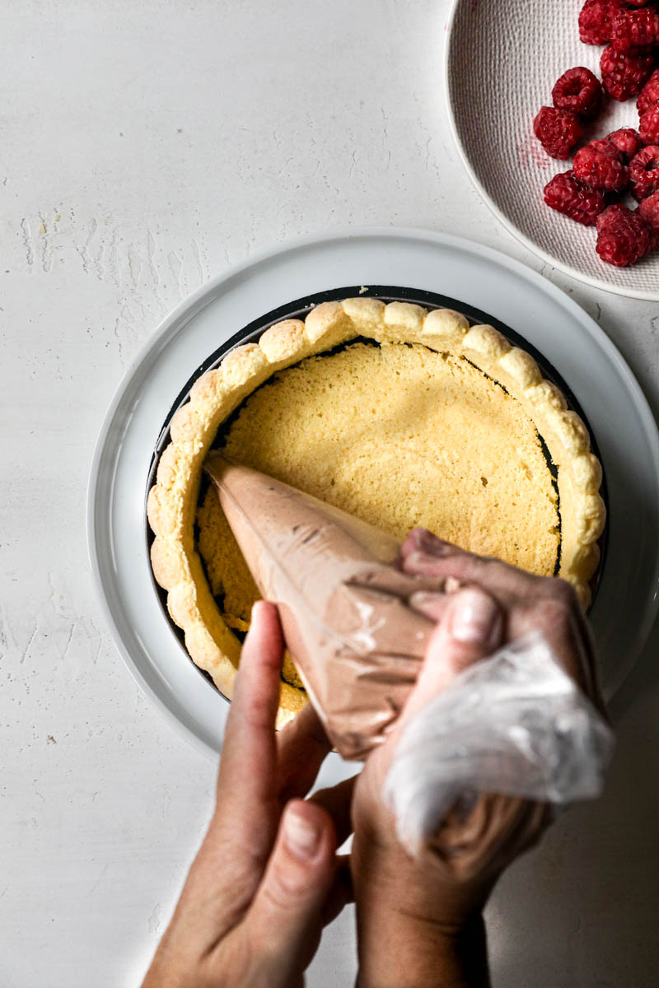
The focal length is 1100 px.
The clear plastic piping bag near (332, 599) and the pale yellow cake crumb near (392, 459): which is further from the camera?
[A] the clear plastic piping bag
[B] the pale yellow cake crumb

B

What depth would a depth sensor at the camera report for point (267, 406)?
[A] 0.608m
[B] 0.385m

A

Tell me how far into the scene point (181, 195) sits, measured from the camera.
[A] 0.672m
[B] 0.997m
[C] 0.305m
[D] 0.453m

A

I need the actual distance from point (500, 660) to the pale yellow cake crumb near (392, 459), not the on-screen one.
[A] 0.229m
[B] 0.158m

A

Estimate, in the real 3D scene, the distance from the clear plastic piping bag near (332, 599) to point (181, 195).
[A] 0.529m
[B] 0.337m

B

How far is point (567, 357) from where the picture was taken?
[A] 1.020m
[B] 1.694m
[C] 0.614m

C

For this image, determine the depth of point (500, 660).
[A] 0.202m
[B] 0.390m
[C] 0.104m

B

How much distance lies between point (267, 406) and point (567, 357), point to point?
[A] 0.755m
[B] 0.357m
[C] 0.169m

C

